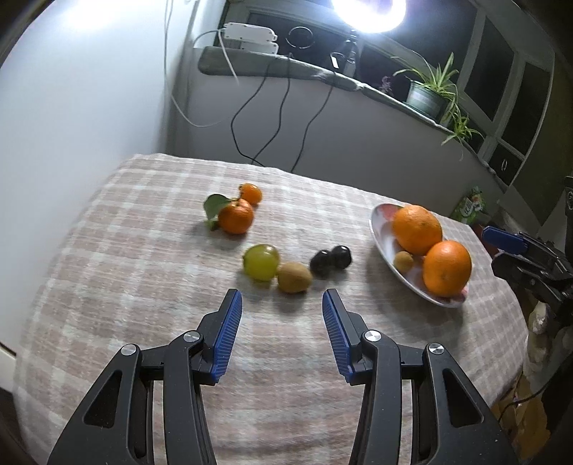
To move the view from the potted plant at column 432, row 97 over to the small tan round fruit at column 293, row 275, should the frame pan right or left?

left

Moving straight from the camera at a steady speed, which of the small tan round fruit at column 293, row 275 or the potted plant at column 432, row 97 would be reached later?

the potted plant

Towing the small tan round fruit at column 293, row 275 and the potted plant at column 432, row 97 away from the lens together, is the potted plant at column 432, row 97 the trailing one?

no

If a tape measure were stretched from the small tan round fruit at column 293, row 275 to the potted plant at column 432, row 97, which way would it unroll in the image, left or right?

right

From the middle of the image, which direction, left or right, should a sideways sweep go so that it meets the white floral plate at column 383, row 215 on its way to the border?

right

